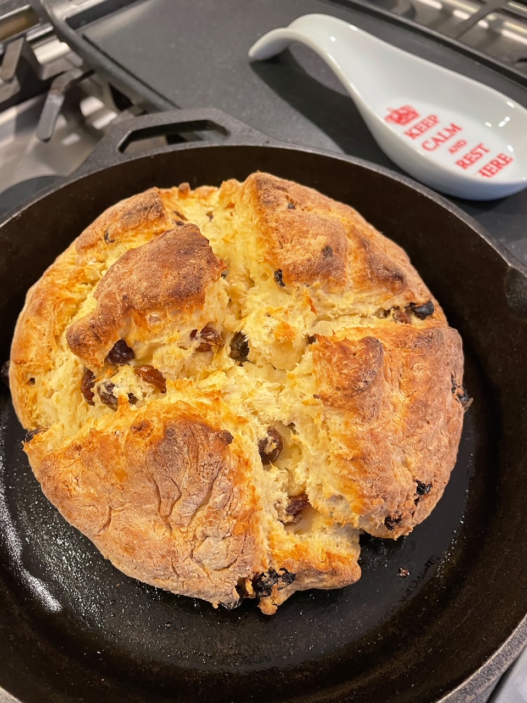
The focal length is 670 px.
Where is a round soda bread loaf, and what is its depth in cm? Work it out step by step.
Location: (238, 387)
Opposite edges: (17, 334), (456, 440)
Size in pixels = √((456 - 17)² + (440 - 334)²) = 452 px
Actual size ≈ 20.0 cm
Depth = focal length · actual size / size in pixels = 670 · 20.0 / 452 = 29.6 cm
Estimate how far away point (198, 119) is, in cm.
43.3
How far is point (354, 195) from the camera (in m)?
0.416
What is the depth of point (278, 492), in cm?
29.4
